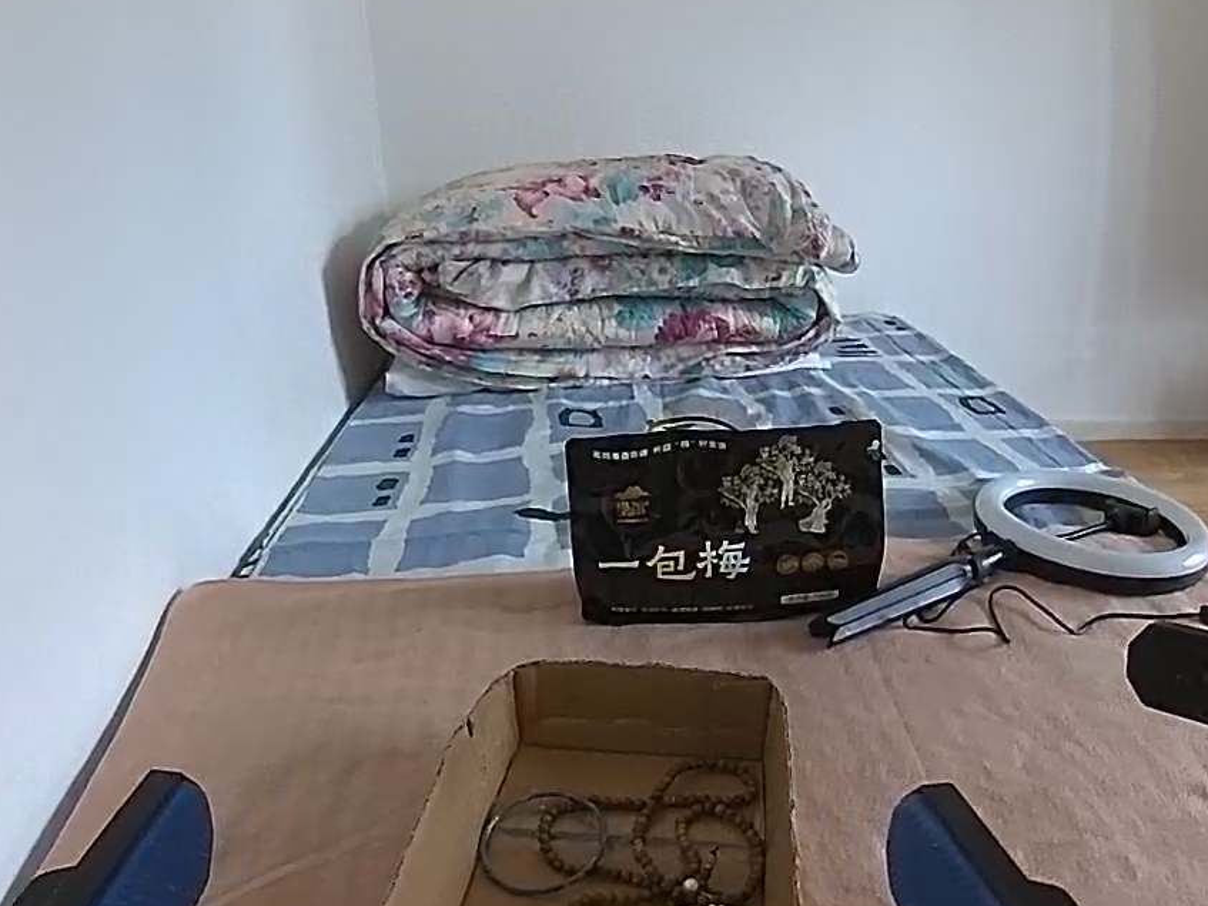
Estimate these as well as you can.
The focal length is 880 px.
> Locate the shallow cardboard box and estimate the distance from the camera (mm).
[452, 799], 442 mm
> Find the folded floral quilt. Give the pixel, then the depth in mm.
[604, 270], 1237 mm
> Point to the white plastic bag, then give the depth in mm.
No white plastic bag visible.
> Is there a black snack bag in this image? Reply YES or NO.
YES.
